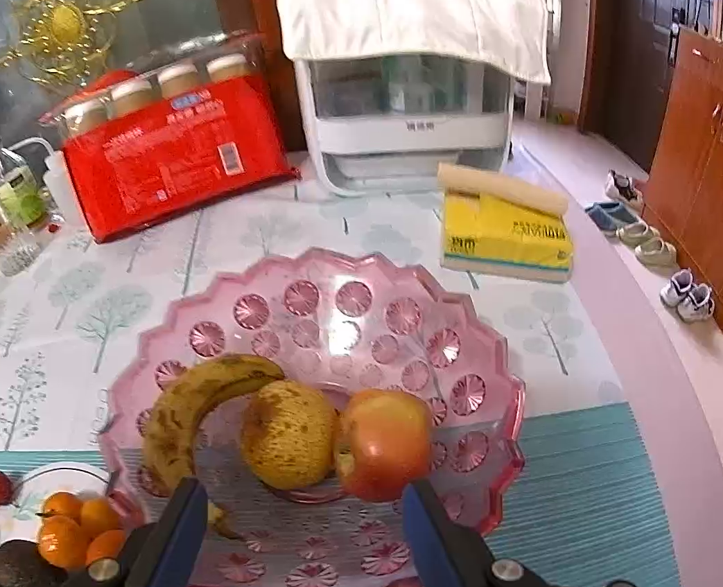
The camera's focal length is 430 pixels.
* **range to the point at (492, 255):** 16.2 inches.
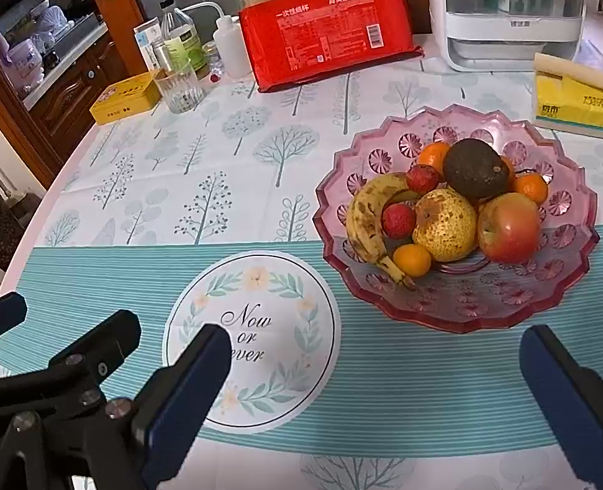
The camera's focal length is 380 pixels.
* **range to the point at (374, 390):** 12.6 inches.
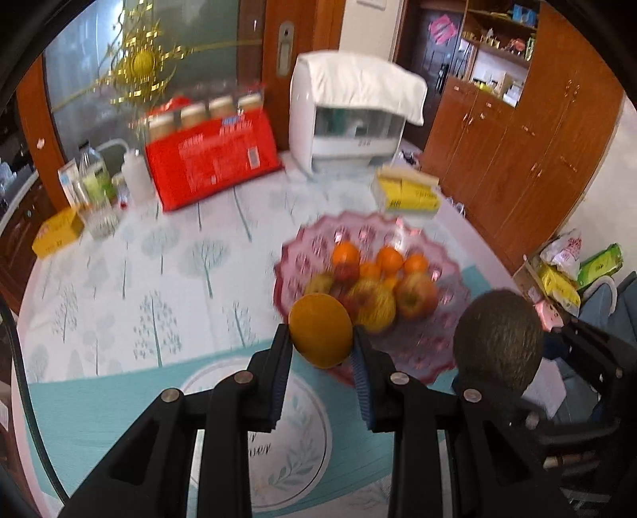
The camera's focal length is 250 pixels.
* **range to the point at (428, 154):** 77.2 inches.
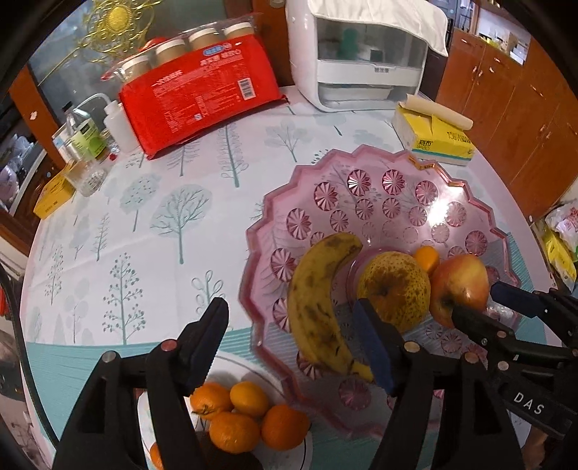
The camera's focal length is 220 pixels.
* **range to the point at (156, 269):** 9.5 inches.
